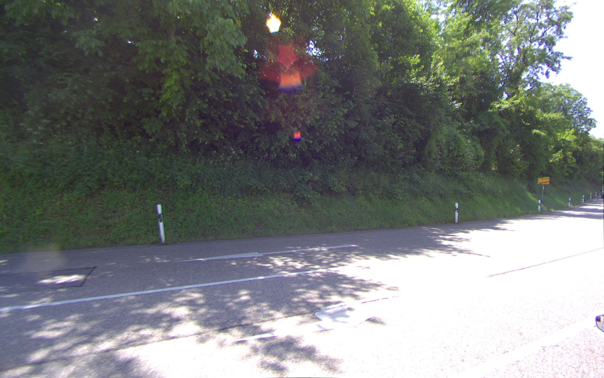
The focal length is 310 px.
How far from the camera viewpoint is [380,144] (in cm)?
1598

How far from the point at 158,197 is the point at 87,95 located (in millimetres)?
4750

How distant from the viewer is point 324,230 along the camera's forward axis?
10.6 m

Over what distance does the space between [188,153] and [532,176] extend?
3610 centimetres

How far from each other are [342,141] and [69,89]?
11752mm

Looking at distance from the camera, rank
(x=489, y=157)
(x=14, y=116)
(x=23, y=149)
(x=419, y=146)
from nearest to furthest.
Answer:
(x=23, y=149)
(x=14, y=116)
(x=419, y=146)
(x=489, y=157)

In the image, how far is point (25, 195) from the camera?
8.74 metres

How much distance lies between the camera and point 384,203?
49.6ft

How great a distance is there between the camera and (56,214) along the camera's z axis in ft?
28.4

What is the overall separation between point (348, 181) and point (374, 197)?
1.49 meters

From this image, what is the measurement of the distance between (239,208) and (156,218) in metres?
2.79

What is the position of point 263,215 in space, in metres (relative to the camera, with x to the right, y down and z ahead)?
(-1.49, 0.85, 11.40)

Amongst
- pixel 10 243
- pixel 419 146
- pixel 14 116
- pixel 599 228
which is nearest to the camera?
pixel 10 243

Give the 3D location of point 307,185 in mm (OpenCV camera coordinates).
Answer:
(143, -227, 13057)

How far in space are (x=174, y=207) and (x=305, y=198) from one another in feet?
17.1

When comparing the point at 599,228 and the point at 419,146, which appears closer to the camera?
the point at 599,228

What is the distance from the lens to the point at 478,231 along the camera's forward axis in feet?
37.4

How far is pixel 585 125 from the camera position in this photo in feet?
192

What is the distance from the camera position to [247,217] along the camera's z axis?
11046 millimetres

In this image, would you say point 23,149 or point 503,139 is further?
point 503,139

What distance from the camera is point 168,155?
11.8 metres

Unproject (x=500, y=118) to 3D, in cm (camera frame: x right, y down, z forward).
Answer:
(1908, -682, 3009)
